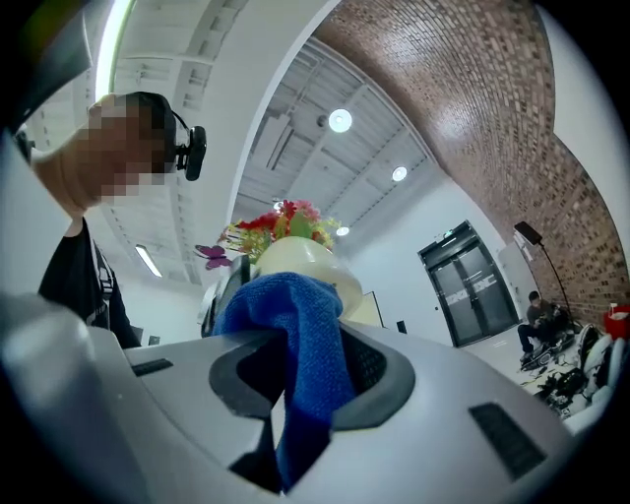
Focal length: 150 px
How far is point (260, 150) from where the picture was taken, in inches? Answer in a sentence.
The camera sees point (260, 150) at a depth of 142.7in.
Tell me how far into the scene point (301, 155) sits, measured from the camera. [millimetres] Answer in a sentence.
Seen from the camera, point (301, 155) lies at a depth of 4102mm.
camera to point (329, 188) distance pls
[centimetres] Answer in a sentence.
The camera is separated from point (329, 188) by 527.3cm.
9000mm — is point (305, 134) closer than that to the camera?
Yes.
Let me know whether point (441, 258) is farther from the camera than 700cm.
No.
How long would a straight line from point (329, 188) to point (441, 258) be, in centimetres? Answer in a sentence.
Point (441, 258) lies at a distance from point (329, 188) of about 447.5cm.
